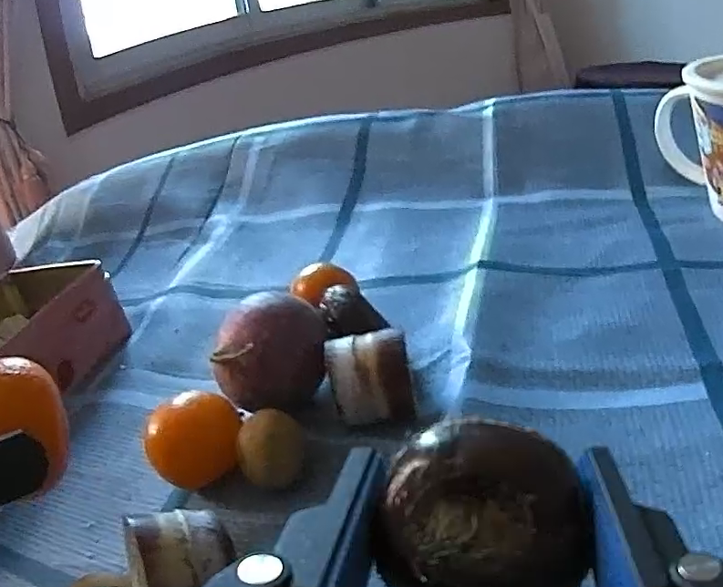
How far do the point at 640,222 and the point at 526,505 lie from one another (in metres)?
0.274

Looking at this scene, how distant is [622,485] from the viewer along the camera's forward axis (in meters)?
0.091

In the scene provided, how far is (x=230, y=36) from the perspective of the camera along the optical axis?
147.4 cm

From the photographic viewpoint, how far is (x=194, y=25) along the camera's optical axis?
1.388 meters

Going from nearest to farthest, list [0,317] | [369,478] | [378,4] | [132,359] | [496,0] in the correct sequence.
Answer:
1. [369,478]
2. [132,359]
3. [0,317]
4. [378,4]
5. [496,0]

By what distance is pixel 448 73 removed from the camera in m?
2.033

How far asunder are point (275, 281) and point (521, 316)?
16.6cm

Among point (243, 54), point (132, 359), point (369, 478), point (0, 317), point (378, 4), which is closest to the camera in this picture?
point (369, 478)

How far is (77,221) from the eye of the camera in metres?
0.538

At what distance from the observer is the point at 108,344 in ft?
1.059

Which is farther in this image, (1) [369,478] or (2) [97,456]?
(2) [97,456]

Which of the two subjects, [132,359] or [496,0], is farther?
[496,0]

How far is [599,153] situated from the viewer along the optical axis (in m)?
0.369

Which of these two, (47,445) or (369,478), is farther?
(47,445)

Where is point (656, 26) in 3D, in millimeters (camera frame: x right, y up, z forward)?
(1241, 1216, 2015)

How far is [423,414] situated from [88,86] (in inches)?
53.30

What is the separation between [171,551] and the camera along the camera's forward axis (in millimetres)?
134

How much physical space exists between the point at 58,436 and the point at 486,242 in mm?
247

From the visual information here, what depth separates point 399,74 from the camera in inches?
73.63

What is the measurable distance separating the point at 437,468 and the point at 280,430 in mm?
101

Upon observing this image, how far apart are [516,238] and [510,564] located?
255mm

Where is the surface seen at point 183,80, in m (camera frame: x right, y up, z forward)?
(-0.489, 0.554, 1.353)

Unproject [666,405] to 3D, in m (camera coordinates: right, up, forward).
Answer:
(0.110, -0.041, 0.178)
